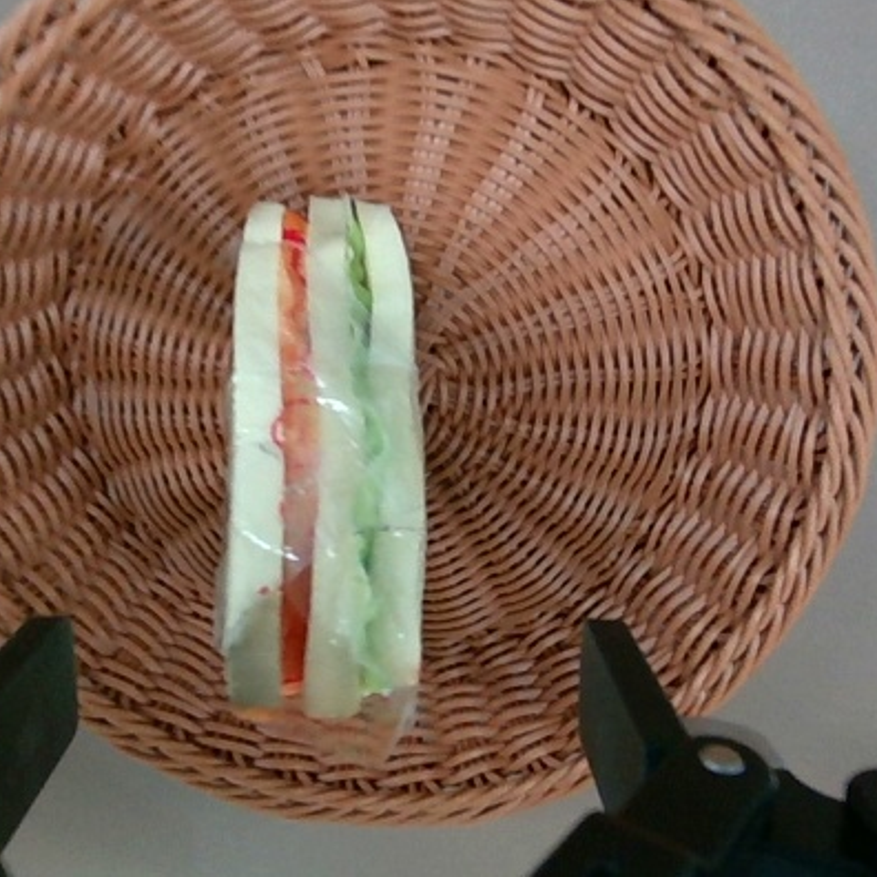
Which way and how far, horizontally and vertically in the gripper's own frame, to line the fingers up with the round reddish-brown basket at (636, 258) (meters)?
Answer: 0.091 meters to the right / 0.064 meters up
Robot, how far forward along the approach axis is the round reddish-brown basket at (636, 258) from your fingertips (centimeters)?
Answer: 12.9 centimeters
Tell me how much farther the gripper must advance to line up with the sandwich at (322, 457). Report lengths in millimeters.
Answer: 53 millimeters
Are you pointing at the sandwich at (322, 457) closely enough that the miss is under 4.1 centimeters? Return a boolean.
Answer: True
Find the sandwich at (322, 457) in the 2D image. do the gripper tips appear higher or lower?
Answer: Lower
